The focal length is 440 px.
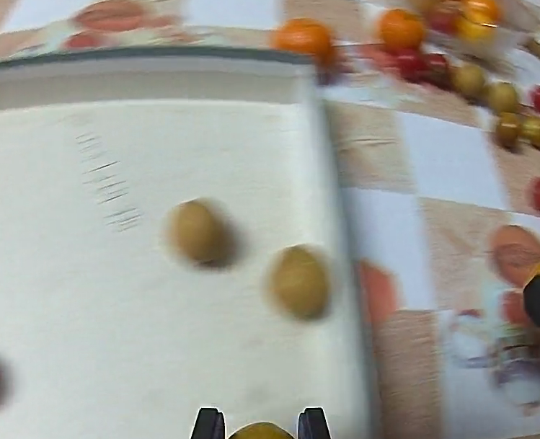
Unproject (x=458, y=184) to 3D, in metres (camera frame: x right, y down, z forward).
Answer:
(0.107, -0.024, 0.240)

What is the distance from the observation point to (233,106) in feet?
0.776

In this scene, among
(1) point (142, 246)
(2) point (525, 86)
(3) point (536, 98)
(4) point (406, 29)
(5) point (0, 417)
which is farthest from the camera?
(2) point (525, 86)

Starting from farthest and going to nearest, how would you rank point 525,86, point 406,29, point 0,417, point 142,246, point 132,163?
point 525,86 > point 406,29 > point 132,163 > point 142,246 > point 0,417

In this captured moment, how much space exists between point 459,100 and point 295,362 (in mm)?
217

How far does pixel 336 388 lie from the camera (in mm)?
161

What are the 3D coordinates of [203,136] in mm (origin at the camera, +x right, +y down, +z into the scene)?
(-33, -43, 221)

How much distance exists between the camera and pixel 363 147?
9.43 inches

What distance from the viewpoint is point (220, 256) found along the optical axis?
0.617 ft

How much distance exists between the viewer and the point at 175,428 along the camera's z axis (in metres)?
0.149

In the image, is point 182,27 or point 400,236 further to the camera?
point 182,27

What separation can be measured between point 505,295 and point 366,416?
0.391 feet

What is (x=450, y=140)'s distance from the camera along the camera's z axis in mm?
257

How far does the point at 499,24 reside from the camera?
319 millimetres

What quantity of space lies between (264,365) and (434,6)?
26.5 centimetres

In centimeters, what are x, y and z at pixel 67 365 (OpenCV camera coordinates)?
(-7.9, 5.4, 15.3)

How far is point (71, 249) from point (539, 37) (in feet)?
1.521

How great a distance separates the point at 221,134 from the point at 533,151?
0.700 feet

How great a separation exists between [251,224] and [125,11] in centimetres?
19.2

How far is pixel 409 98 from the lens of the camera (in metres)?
0.270

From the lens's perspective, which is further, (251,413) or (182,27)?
(182,27)

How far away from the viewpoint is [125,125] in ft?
0.717
